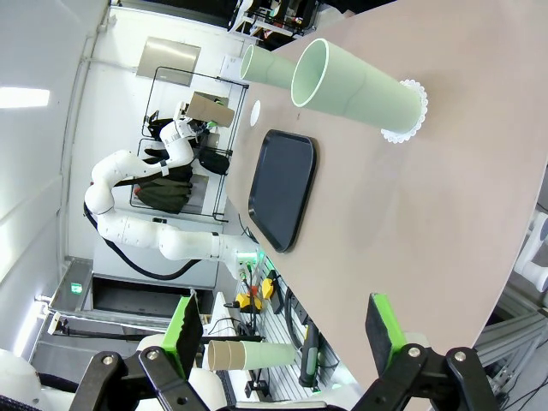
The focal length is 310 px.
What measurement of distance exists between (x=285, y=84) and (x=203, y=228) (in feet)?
13.974

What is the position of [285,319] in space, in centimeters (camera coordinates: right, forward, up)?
(3.5, 94.6, -32.7)

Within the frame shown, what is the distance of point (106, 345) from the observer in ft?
10.079

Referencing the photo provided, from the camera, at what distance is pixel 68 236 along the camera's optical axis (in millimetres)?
4106

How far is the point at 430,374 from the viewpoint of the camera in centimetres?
8.5

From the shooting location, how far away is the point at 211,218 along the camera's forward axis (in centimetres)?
476.6

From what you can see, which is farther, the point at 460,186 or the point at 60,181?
the point at 60,181

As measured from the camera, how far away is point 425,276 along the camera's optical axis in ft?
1.104

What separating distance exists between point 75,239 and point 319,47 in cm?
499.7

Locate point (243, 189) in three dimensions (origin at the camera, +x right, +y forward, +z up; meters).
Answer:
(-0.107, 1.069, 0.091)

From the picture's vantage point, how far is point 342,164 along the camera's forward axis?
1.751ft

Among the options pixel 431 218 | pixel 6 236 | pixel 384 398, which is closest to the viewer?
pixel 384 398

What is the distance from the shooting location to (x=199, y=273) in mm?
4944

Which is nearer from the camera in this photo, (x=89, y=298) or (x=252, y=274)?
(x=252, y=274)

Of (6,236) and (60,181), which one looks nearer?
(6,236)

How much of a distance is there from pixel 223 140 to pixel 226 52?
1.367 m

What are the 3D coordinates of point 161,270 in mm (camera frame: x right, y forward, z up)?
(-1784, 4638, -852)

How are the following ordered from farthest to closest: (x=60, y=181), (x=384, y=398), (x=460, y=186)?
(x=60, y=181)
(x=460, y=186)
(x=384, y=398)

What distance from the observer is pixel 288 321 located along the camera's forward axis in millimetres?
920

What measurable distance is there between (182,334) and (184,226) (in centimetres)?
472.5

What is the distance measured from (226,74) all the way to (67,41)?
2.364 meters

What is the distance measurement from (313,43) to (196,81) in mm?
4382

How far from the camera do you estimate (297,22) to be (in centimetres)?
274.6
